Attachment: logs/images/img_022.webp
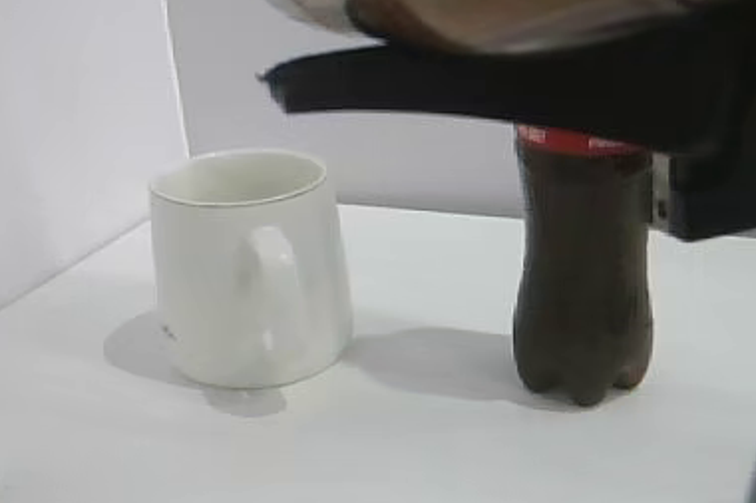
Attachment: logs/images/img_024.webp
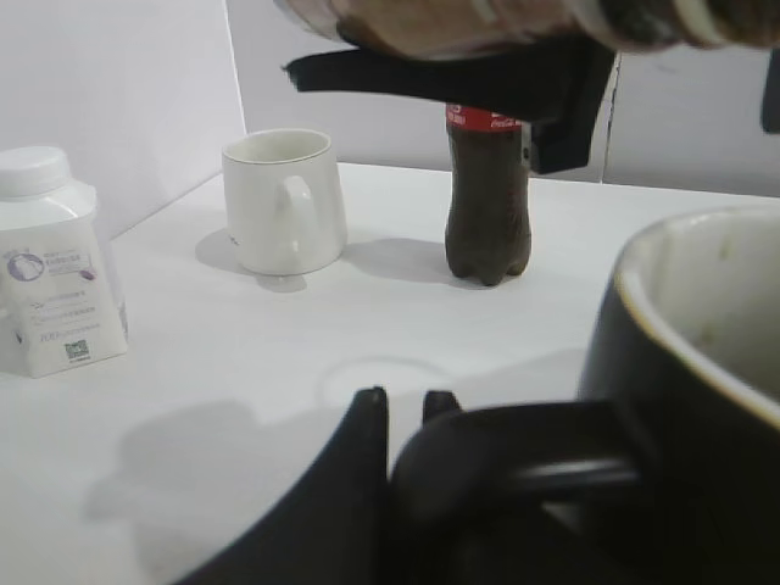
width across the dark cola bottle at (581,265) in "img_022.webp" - 2.1 inches
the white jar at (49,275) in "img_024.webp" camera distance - 12.9 inches
